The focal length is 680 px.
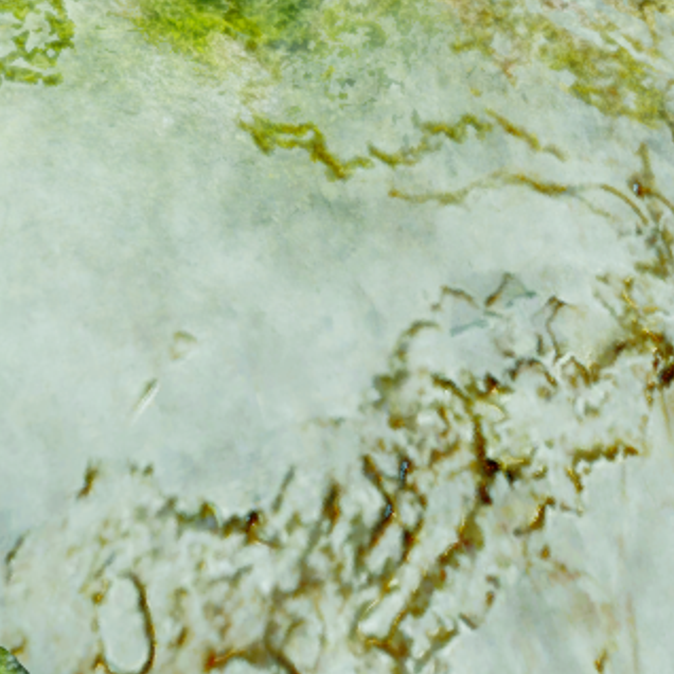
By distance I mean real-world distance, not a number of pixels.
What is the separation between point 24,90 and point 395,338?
53.3 inches

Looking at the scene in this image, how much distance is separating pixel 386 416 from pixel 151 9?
1559mm

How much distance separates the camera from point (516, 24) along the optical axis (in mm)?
2324

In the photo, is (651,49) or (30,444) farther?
(651,49)

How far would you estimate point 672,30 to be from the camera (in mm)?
2391

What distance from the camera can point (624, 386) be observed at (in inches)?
82.1

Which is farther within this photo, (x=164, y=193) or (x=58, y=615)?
(x=164, y=193)

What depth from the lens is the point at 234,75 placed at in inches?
89.2

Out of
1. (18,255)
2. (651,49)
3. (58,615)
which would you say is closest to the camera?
(58,615)

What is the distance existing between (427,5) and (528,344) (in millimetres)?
1266

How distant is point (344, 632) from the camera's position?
1896 mm

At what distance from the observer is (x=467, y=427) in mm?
2048

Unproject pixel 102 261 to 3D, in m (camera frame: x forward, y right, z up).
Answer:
(2.04, -0.66, 0.23)

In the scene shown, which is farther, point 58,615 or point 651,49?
point 651,49

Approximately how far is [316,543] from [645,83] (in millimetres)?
1933

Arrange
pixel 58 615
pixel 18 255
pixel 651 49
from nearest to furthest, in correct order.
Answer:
1. pixel 58 615
2. pixel 18 255
3. pixel 651 49

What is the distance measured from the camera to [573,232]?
218cm

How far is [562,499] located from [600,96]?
4.60 ft

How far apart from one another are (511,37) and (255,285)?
129cm

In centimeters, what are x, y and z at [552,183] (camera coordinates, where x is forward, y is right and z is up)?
(221, 74, 53)

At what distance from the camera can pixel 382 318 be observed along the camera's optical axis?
2104 millimetres

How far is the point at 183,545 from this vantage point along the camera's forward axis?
1.93 m

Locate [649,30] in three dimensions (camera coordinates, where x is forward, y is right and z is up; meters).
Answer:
(2.38, 1.19, 1.17)
